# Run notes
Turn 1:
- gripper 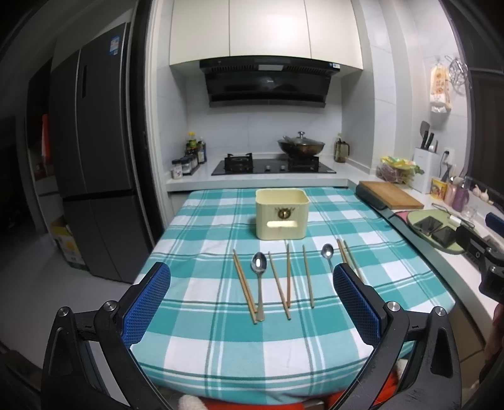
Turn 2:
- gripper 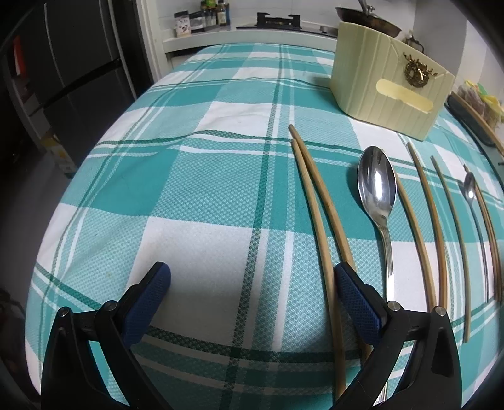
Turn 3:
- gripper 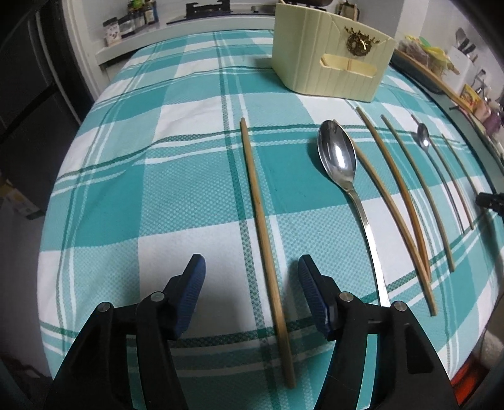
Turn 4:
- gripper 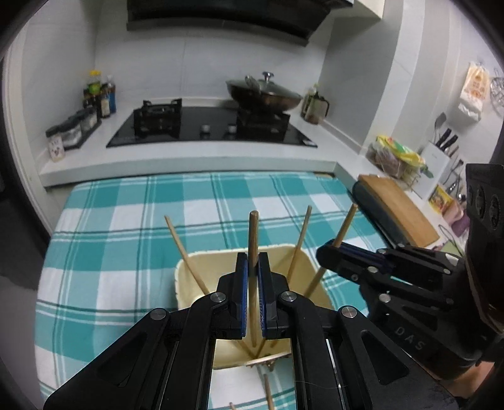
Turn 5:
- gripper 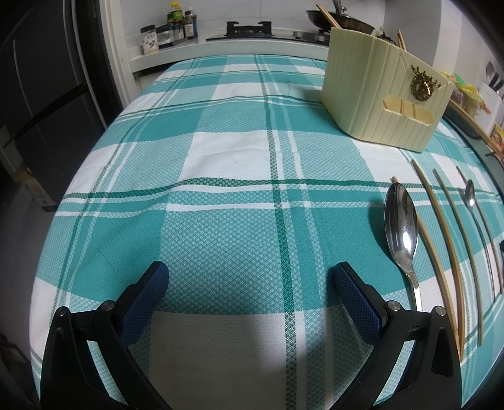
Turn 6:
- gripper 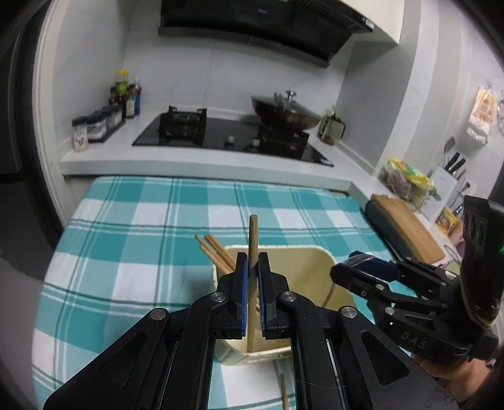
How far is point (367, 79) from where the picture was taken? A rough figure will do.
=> 725 millimeters
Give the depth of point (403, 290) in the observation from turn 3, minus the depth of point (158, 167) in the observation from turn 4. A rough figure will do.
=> -358 millimeters
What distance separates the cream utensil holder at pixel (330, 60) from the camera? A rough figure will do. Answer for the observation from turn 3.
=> 173 millimeters
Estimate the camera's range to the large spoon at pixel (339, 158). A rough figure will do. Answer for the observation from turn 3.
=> 150 millimeters
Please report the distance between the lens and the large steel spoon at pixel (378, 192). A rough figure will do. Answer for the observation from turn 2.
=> 124 millimeters
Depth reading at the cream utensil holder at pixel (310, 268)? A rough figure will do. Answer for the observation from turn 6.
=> 267 millimeters
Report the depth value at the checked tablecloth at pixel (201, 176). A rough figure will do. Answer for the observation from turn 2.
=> 152 millimeters
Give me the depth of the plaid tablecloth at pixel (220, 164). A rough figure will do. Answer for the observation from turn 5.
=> 160 millimeters
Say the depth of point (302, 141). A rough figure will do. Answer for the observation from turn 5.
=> 182 millimeters
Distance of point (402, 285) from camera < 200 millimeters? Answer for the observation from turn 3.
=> Yes
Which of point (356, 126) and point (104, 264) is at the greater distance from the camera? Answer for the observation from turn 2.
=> Point (356, 126)
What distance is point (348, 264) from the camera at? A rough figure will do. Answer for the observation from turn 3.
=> 124 millimeters
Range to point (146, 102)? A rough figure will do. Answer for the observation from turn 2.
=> 243 millimeters
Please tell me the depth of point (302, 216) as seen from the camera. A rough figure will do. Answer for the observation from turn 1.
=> 562 millimeters
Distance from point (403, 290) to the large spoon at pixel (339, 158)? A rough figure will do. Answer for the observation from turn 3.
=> 127 millimeters
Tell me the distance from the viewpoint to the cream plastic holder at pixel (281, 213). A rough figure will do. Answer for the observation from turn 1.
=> 556 millimeters
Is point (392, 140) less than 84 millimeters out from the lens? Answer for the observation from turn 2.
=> No
